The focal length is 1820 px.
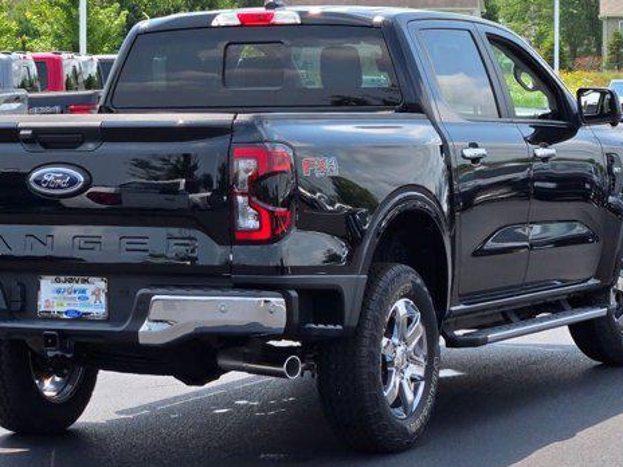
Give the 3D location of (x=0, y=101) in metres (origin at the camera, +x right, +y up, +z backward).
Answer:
(-3.68, 1.57, -21.46)

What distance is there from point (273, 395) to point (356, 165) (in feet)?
7.34

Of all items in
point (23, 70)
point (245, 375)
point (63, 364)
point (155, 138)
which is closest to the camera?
point (155, 138)

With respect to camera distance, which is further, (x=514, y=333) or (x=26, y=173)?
(x=514, y=333)

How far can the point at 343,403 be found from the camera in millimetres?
7289

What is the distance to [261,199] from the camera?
6.83 metres

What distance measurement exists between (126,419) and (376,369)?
5.40ft

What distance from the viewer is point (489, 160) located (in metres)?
8.51

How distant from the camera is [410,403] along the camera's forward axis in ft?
25.3

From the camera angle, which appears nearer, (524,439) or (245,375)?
(524,439)

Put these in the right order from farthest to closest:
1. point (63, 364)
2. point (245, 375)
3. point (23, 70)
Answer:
point (23, 70) → point (245, 375) → point (63, 364)

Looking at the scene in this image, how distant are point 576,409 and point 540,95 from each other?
1774 mm

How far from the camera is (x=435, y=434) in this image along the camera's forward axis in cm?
812

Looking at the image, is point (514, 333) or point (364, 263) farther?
point (514, 333)

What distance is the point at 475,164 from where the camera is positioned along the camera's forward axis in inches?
330

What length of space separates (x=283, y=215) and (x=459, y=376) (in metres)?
3.21

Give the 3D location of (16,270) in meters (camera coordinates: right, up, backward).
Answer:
(-1.17, -0.15, -7.20)

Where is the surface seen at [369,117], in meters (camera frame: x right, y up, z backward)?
(0.24, 0.48, -7.55)

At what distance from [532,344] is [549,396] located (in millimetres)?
1933

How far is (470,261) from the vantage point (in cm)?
841

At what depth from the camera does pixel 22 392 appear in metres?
7.99

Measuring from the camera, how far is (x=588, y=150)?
9559mm

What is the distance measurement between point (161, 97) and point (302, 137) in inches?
74.0
